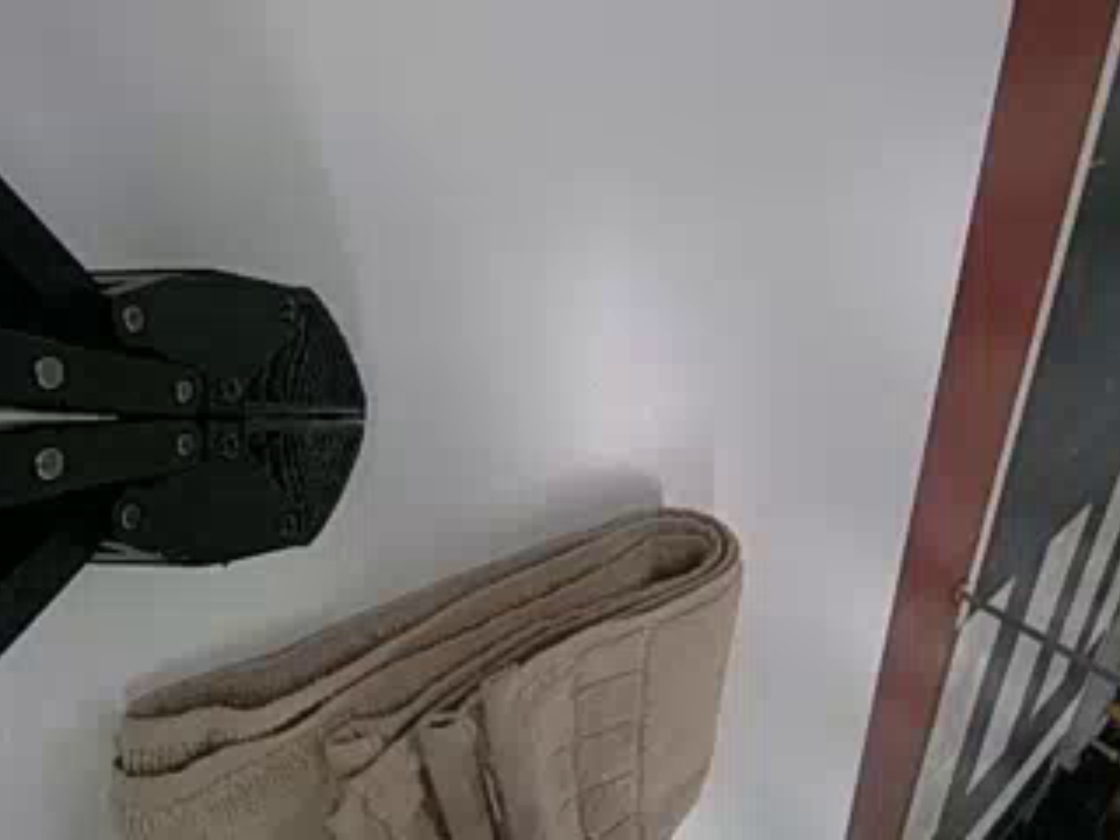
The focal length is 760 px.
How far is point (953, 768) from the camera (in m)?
4.697
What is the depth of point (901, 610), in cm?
299.7
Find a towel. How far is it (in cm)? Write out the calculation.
Location: (610, 698)
Edges: (194, 673), (722, 673)
Apparent size = 722 - 194 = 528 px
Physical size: about 20.4 cm
Distance = focal length * physical size / apparent size = 760 * 20.4 / 528 = 29.4 cm
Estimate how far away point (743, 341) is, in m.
0.337
